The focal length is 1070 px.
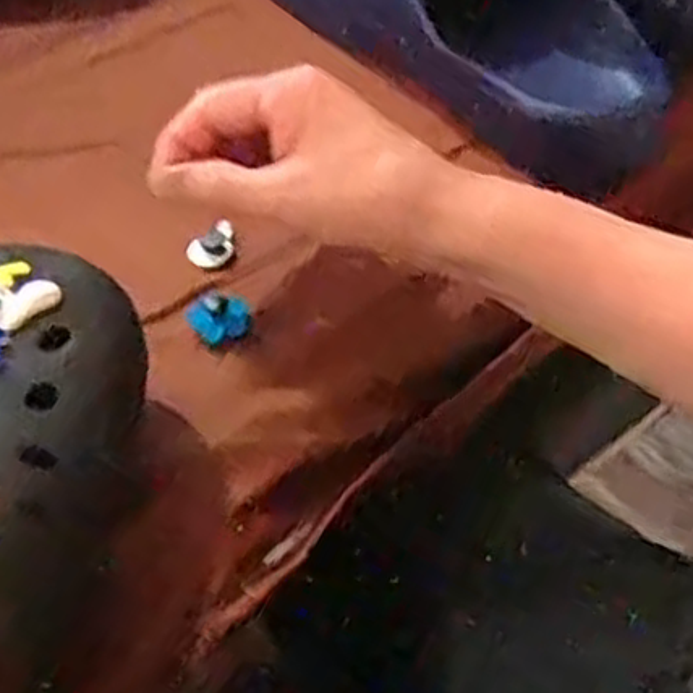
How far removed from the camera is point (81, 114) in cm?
57.7

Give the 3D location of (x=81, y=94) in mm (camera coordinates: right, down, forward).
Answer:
(-134, -129, 584)

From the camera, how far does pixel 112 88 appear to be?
0.585 meters

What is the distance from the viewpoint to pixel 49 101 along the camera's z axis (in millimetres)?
582

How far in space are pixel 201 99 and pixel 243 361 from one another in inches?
4.23

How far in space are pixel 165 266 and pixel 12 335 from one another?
13.4 centimetres

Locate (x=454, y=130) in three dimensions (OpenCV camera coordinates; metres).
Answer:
(0.058, -0.113, 0.565)

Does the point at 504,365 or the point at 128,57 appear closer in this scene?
the point at 504,365

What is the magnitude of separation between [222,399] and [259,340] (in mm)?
35

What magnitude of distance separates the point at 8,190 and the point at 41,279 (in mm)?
175

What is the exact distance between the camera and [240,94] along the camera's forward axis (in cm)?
42.8

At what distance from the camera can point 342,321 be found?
1.581 ft

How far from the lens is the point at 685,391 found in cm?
39.9

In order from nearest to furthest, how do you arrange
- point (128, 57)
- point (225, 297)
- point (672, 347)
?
point (672, 347) → point (225, 297) → point (128, 57)

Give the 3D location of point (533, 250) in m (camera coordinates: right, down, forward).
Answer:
(0.071, -0.036, 0.396)

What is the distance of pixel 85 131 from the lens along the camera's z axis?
56.9 cm

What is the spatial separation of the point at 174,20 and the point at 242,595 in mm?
350

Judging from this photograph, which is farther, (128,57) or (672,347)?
(128,57)

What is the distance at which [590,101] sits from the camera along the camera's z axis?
566mm

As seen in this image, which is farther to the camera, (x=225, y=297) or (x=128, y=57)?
(x=128, y=57)

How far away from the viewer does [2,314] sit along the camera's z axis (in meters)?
0.377

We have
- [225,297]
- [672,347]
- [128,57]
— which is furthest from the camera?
[128,57]
